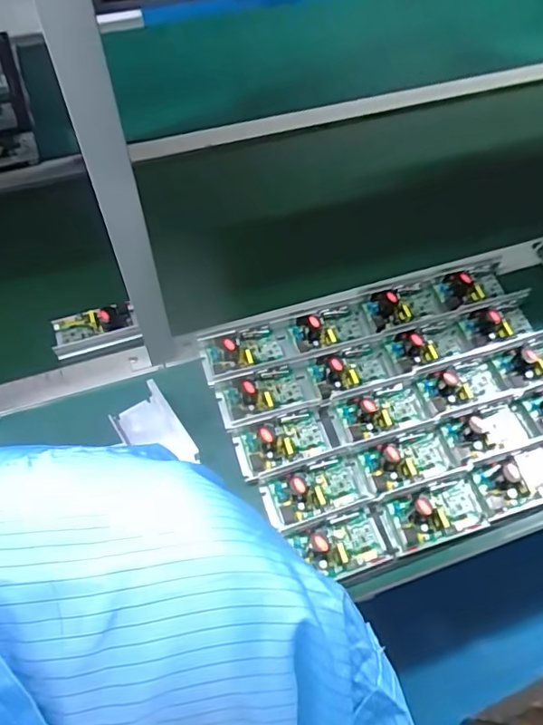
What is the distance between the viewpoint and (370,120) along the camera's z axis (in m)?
1.146

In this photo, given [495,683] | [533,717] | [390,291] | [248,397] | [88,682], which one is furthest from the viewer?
[495,683]

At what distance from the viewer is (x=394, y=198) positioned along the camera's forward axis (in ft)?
3.497

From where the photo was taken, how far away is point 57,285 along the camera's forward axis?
94.9cm

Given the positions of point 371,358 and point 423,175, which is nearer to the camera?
point 371,358

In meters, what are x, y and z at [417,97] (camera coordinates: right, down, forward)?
(0.316, -0.573, 1.176)

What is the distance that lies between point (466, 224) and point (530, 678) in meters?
1.044

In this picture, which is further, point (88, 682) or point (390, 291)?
point (390, 291)

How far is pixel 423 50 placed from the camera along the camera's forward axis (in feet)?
4.364

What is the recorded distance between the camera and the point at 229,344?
0.783m

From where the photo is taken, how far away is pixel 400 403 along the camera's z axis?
79.0 cm

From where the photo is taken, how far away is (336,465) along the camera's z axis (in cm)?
74.3

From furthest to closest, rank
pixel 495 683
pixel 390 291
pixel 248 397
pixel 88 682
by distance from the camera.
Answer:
1. pixel 495 683
2. pixel 390 291
3. pixel 248 397
4. pixel 88 682

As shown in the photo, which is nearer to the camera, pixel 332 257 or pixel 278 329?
pixel 278 329

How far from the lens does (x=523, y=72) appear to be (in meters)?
1.230

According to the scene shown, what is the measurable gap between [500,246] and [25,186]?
879mm

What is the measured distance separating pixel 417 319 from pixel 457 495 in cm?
27.0

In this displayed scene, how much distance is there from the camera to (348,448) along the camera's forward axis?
0.726 m

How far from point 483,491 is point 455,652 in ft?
2.651

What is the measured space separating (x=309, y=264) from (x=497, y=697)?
107.0 cm

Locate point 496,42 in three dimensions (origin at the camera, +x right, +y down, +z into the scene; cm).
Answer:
(55.5, -79.0, 134.0)

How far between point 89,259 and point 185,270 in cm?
19.9

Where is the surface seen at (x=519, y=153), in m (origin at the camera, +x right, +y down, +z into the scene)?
(0.498, -0.420, 1.093)
